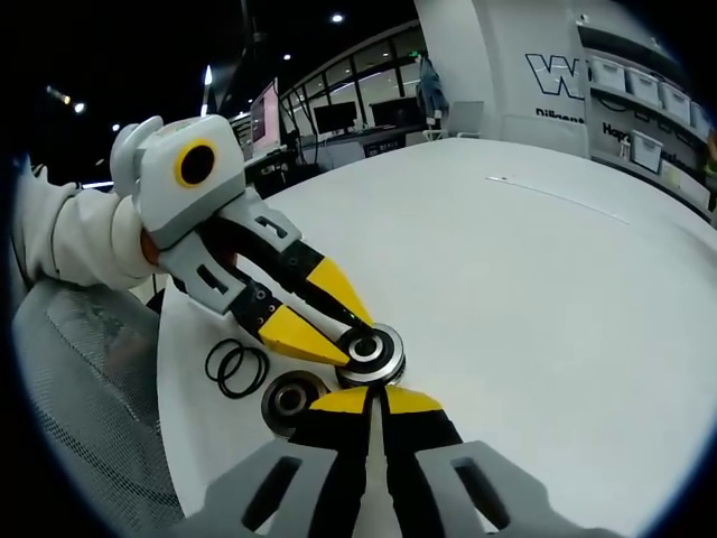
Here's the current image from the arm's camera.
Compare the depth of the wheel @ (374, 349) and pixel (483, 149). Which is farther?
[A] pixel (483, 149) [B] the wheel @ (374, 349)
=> A
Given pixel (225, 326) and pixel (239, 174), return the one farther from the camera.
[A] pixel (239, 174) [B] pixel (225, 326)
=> B
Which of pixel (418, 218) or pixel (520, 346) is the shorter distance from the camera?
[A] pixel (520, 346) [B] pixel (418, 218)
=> A
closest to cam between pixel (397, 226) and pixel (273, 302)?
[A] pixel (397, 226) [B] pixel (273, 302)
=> B
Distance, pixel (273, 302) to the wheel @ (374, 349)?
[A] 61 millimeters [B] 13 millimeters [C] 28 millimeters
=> A
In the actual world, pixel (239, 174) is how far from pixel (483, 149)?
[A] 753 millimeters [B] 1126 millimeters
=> A
